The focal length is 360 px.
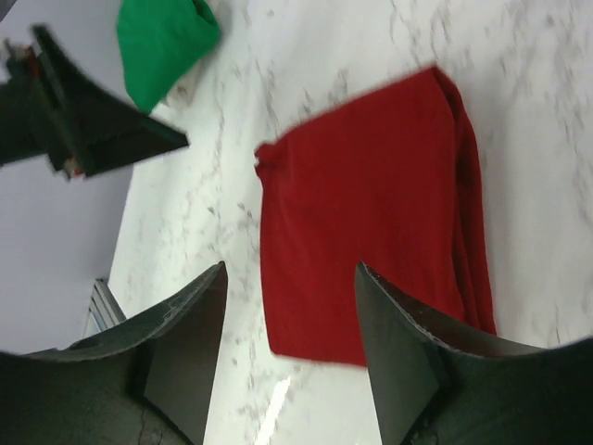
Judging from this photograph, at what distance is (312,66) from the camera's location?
36.8cm

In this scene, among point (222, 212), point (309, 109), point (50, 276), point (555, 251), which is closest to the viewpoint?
point (555, 251)

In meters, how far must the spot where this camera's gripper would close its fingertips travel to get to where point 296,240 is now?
0.176

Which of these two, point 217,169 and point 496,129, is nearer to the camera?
point 496,129

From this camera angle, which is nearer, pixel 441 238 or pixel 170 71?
pixel 441 238

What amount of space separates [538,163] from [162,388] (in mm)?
245

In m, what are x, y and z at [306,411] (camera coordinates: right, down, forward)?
(0.011, 0.180, 0.345)

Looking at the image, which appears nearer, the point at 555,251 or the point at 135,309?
the point at 555,251

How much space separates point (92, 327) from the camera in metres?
0.783

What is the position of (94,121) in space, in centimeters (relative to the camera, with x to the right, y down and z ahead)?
(-14.4, -7.3, 25.7)

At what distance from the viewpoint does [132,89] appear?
0.515 m

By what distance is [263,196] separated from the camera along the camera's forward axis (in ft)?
1.220

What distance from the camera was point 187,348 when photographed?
0.094 m

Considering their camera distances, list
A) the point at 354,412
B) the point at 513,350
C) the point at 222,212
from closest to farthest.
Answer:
1. the point at 513,350
2. the point at 354,412
3. the point at 222,212

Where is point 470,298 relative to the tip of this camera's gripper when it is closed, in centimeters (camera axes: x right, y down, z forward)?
(11.3, 2.7, 8.0)

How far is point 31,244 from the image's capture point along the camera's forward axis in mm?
674

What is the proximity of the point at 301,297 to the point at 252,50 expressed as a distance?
306mm

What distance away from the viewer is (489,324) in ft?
0.759

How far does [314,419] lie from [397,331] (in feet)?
0.959

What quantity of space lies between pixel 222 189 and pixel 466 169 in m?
0.306

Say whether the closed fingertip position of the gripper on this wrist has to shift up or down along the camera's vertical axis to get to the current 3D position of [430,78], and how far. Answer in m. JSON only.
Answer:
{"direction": "up", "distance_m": 0.113}

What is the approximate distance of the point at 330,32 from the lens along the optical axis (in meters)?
0.354

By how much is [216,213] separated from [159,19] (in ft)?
0.907

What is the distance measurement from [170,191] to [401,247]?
16.71 inches

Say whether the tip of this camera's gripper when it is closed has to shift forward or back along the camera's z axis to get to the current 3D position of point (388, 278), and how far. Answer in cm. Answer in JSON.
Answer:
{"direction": "forward", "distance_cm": 10.7}

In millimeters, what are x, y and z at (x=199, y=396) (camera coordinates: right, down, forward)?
(-28, 51, 106)

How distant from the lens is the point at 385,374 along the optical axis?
10.2cm
